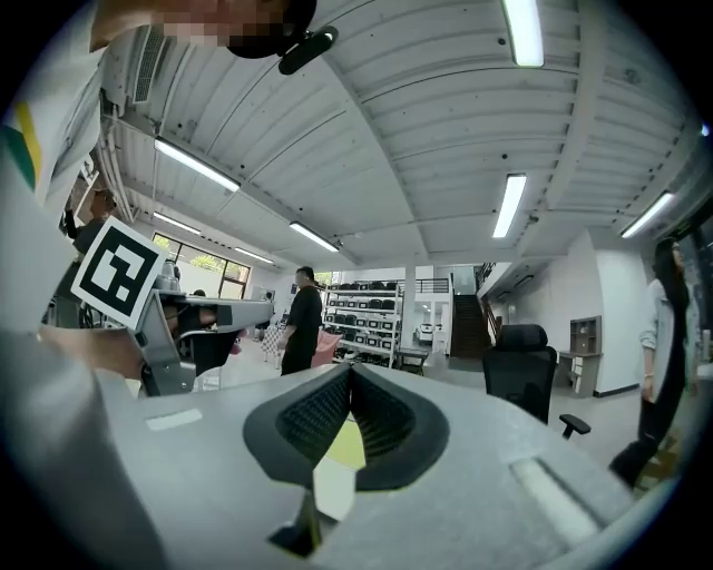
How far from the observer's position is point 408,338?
3.36m

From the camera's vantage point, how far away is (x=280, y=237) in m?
3.63

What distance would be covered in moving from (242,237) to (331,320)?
2971 millimetres

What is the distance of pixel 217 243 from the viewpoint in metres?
4.31

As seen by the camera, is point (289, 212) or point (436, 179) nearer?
point (436, 179)

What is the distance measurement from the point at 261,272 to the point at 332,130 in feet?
17.19

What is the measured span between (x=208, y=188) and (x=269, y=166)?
1.35m

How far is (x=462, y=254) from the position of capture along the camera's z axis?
324.6 centimetres

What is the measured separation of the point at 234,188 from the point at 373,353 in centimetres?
374.9

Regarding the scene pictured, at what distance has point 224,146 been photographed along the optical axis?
4.519 feet

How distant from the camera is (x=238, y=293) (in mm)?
5210

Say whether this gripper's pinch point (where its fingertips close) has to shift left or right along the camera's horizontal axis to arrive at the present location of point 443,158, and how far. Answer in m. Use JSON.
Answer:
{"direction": "right", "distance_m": 0.958}

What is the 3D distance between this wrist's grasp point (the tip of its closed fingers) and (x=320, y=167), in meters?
2.23

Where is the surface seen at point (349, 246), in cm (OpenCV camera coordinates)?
(-8.8, -80.4, 381.5)

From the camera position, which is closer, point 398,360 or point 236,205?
point 236,205

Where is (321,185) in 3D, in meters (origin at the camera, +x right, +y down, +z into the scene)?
(-0.426, -1.298, 2.073)

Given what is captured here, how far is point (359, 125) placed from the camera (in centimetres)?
109.3

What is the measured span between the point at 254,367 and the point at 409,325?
311.3 centimetres

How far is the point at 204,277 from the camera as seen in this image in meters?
4.33

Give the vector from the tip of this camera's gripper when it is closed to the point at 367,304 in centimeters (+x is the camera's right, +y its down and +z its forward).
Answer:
(31.5, 45.4, 356.7)

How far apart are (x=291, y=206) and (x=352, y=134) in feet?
5.34

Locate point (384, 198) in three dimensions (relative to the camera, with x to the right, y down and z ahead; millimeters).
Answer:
(444, -1156, 2190)

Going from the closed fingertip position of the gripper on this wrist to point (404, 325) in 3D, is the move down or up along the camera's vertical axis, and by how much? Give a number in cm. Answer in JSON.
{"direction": "down", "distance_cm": 89.6}

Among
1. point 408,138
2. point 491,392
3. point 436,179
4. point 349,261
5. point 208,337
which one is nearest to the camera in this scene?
point 208,337

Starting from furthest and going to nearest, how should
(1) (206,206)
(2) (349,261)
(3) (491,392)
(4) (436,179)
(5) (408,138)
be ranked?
(2) (349,261), (1) (206,206), (4) (436,179), (5) (408,138), (3) (491,392)

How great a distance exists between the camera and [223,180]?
1.51 metres

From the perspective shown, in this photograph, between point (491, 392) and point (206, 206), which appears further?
point (206, 206)
